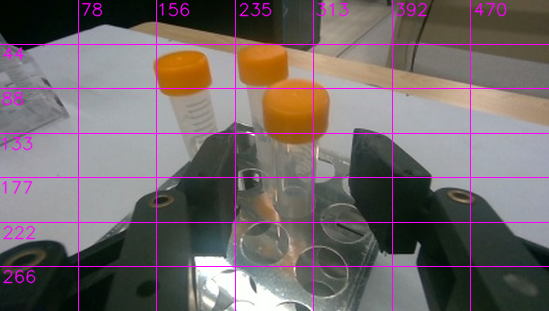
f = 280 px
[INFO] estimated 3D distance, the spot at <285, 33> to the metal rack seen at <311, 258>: 67.9 inches
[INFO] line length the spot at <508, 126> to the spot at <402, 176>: 11.1 inches
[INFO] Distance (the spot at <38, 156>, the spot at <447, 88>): 18.8 inches
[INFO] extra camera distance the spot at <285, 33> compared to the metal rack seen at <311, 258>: 60.9 inches
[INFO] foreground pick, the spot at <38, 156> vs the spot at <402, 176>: the spot at <402, 176>
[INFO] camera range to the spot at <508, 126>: 10.8 inches
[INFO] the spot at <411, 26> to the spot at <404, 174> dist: 59.6 inches
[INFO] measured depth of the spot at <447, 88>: 14.5 inches
